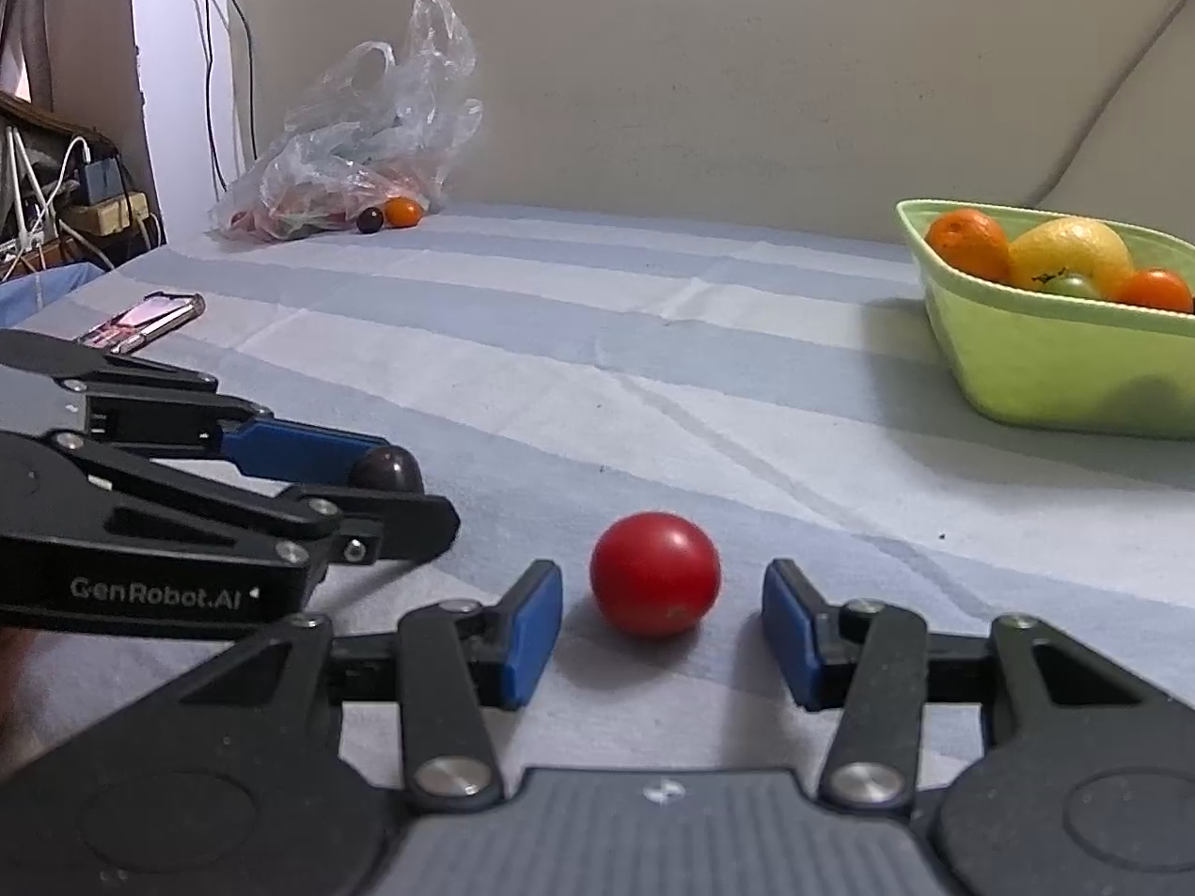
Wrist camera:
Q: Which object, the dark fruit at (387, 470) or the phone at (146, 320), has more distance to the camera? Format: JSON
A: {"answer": "phone"}
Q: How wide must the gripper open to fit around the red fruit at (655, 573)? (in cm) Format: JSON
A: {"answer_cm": 2.7}
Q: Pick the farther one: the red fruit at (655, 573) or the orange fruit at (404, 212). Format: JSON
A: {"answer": "orange fruit"}
